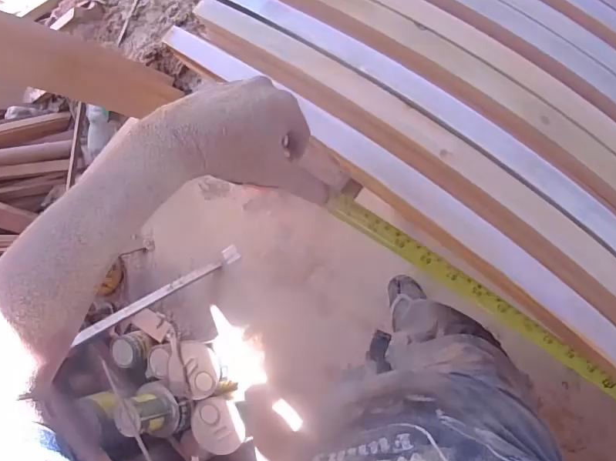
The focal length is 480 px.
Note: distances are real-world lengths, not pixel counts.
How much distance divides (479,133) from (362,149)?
13.1 cm

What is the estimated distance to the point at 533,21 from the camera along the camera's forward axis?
489mm

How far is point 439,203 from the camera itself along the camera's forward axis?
476 mm

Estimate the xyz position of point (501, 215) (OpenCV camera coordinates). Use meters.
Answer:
(0.199, -0.017, 0.460)

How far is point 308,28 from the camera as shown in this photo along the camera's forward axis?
1.788 ft

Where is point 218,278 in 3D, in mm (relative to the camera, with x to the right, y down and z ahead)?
(-293, 155, 1532)

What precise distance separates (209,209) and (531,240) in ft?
4.051

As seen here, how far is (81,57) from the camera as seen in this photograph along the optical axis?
1.416 metres

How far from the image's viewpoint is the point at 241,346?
56.94 inches

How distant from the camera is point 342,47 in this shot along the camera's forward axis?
53.4 cm

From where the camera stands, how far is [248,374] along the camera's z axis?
1.410 metres

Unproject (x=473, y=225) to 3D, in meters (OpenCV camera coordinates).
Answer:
(0.168, -0.006, 0.461)

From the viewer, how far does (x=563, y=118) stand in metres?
0.459

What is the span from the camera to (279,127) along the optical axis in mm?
338

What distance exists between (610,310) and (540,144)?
19.2 centimetres
